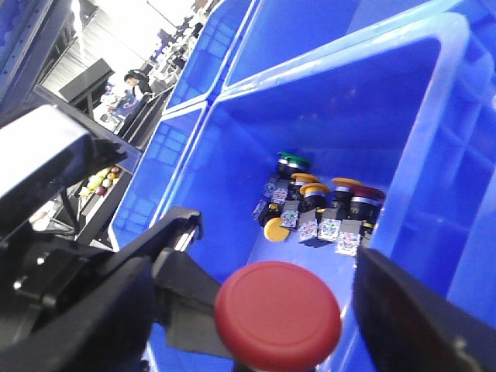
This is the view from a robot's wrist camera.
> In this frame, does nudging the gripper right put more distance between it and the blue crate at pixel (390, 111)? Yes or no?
No.
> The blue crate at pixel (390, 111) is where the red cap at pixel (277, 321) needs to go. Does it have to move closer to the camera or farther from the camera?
Farther.
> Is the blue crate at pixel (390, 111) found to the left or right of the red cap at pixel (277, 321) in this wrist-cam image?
Right.
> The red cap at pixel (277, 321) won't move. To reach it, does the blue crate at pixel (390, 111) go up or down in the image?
Down.
